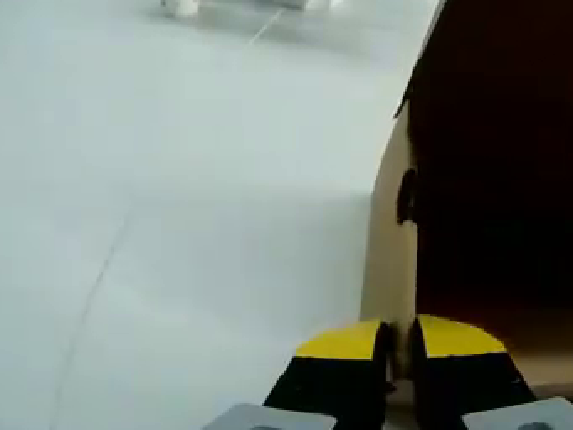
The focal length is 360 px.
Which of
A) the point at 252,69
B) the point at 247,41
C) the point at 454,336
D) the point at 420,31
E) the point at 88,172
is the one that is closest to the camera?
the point at 454,336

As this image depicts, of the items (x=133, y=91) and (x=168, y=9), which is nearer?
(x=133, y=91)

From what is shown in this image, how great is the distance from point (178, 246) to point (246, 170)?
0.254ft

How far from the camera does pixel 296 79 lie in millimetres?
335

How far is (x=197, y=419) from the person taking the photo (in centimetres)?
16.4

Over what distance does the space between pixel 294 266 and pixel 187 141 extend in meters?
0.135

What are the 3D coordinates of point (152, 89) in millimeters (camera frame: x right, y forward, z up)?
(-137, 315, 112)

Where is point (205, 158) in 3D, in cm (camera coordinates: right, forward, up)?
(-6.3, 26.8, 4.1)

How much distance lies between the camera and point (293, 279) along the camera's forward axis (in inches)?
8.47

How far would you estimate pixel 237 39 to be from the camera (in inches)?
14.83

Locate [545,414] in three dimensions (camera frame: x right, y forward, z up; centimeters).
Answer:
(4.6, 4.9, -4.3)

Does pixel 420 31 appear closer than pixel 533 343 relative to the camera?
No

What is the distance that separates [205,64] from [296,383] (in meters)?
0.337

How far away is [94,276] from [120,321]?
36 mm

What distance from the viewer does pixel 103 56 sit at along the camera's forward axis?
34.9 cm

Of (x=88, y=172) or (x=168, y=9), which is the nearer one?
(x=88, y=172)

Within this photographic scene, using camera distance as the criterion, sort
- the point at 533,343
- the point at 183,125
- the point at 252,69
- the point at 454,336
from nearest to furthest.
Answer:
the point at 454,336
the point at 533,343
the point at 183,125
the point at 252,69

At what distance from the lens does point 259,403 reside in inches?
6.74

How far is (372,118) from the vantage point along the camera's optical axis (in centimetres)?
30.7

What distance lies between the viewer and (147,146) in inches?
10.71

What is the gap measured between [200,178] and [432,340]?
0.205 m

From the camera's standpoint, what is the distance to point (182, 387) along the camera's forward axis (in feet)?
0.571

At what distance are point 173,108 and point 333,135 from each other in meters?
0.146
